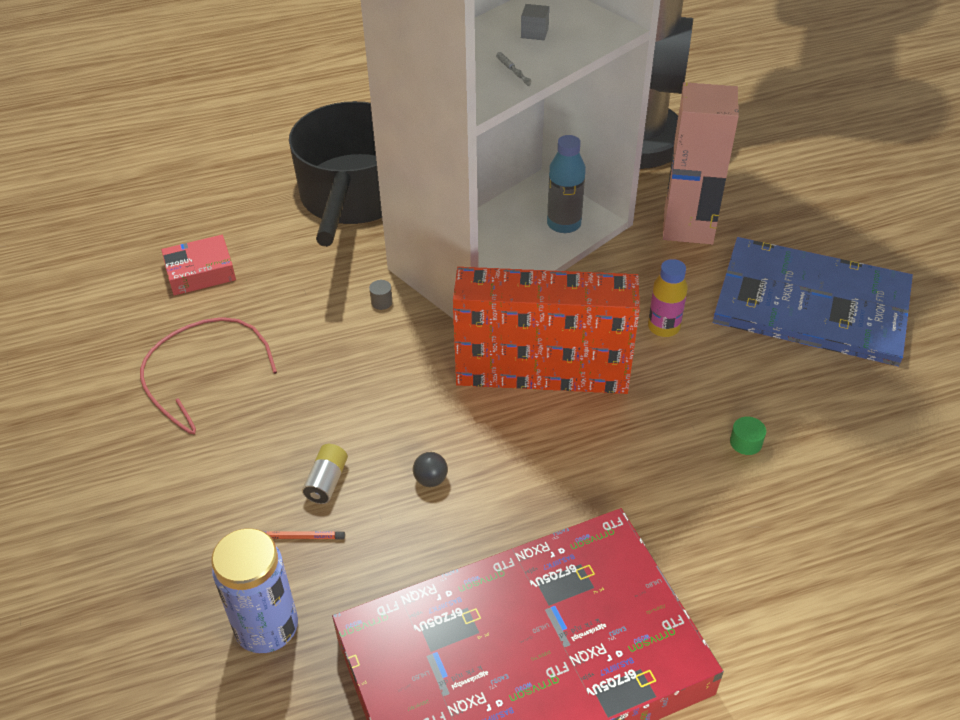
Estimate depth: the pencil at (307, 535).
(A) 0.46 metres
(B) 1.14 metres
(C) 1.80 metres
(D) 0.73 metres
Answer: (B) 1.14 metres
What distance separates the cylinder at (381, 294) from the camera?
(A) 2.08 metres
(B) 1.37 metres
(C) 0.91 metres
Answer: (B) 1.37 metres
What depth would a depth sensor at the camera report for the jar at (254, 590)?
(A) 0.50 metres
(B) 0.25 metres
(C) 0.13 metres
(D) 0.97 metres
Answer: (D) 0.97 metres
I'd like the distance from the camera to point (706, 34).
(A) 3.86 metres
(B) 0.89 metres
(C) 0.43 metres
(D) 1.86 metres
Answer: (D) 1.86 metres
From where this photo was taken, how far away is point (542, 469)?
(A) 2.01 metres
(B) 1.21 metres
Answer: (B) 1.21 metres
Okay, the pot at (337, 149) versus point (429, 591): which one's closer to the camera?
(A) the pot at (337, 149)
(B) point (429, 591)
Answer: (B) point (429, 591)
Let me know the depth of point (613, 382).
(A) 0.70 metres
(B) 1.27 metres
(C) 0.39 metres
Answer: (B) 1.27 metres
